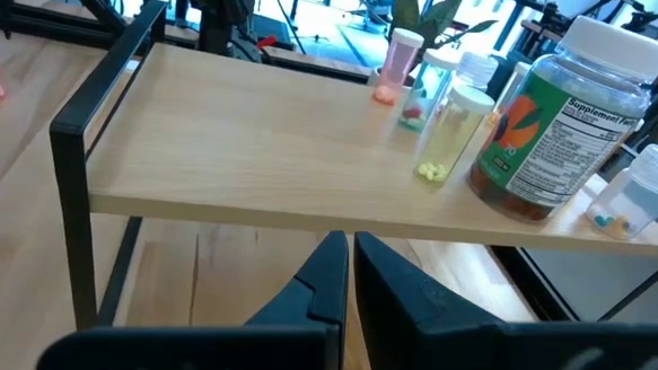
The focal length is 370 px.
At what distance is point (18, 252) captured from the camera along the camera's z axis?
27.5 centimetres

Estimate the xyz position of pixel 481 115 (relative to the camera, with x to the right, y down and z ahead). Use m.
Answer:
(0.087, -0.040, 0.212)

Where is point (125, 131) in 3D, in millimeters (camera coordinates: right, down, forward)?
(-110, -29, 195)

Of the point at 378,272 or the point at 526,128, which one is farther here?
the point at 526,128

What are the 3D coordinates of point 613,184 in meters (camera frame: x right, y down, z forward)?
(0.200, 0.000, 0.259)

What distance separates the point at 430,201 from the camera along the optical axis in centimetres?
22.5

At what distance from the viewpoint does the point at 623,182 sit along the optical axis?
253 millimetres

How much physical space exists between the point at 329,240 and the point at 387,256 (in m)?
0.017

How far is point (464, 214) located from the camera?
224mm

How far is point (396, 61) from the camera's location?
12.30 inches

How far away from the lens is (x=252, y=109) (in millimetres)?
253

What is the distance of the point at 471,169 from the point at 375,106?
0.104 metres

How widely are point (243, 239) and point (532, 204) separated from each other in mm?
247

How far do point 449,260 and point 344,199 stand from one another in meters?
0.260

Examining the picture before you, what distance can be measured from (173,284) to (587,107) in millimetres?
305

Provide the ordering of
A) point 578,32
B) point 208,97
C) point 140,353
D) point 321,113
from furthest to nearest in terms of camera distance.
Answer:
point 321,113, point 208,97, point 578,32, point 140,353

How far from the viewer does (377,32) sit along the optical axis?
419.0 cm

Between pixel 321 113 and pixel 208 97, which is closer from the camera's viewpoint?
pixel 208 97

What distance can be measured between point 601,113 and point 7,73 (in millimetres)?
618

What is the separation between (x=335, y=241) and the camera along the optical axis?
0.095 meters

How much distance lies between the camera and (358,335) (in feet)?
0.999

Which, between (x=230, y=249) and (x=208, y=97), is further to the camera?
(x=230, y=249)

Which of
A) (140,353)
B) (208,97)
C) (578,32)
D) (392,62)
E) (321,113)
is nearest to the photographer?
(140,353)
